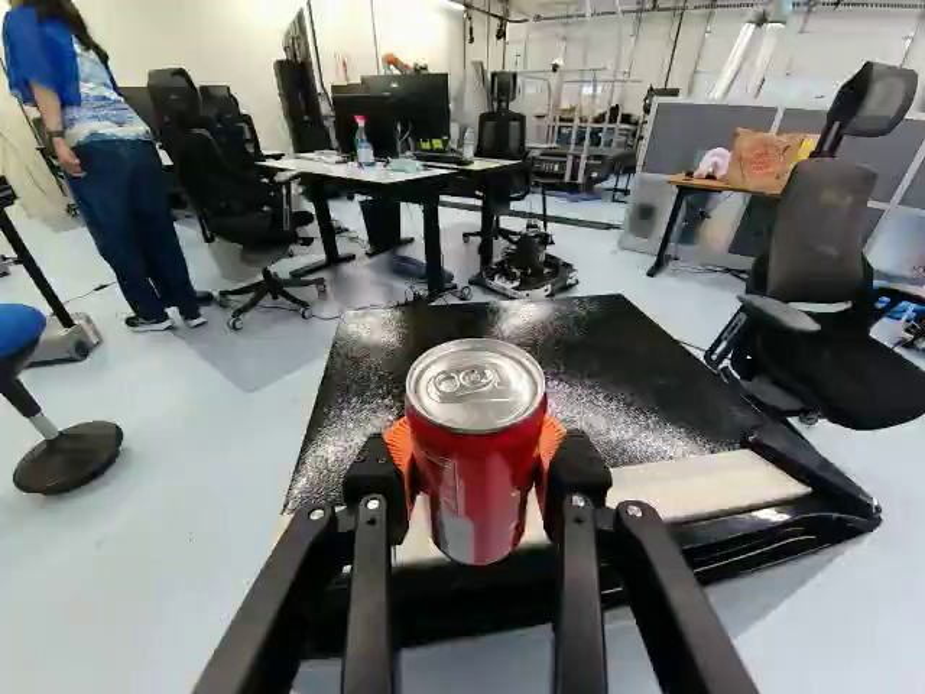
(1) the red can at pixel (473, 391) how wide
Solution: The red can at pixel (473, 391) measures 4.7 cm across.
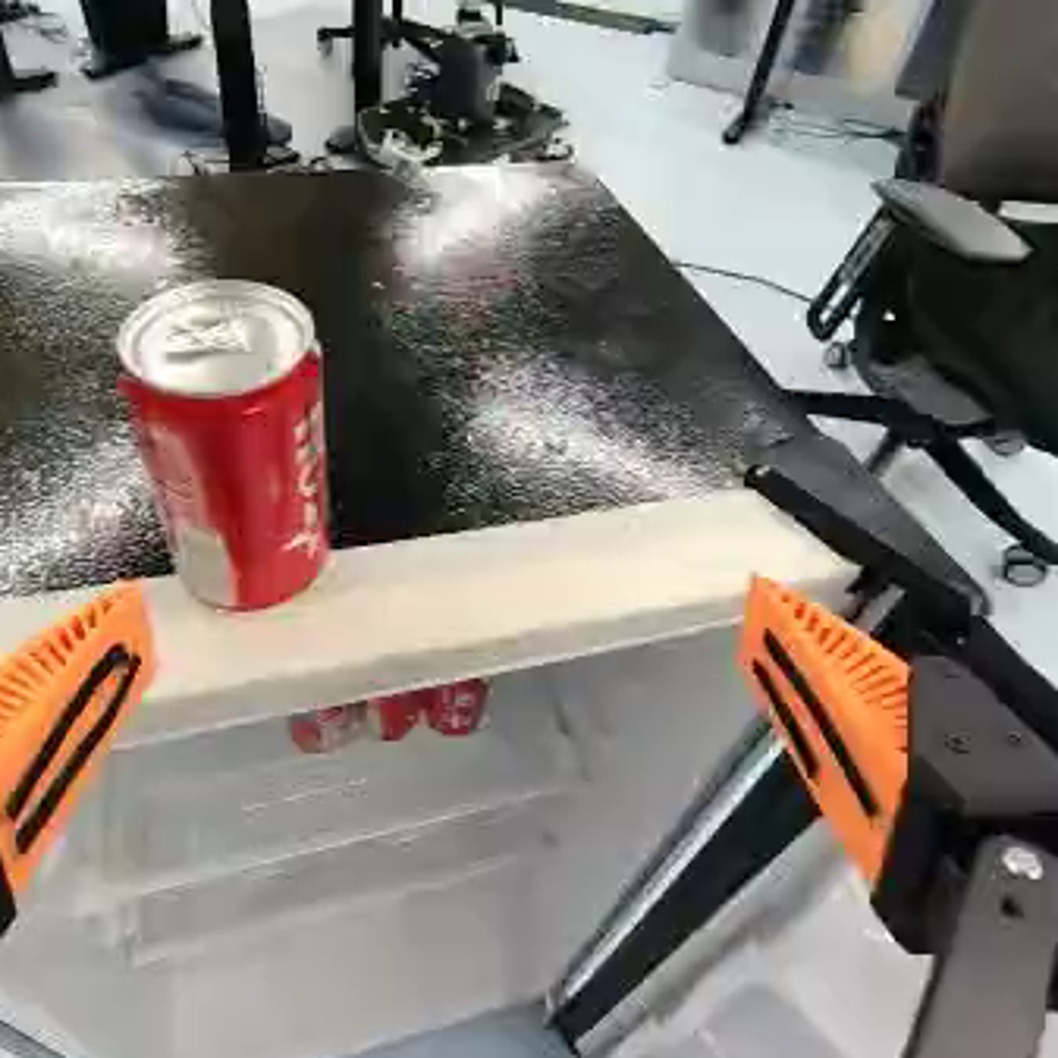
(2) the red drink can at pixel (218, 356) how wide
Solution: The red drink can at pixel (218, 356) measures 5.4 cm across.
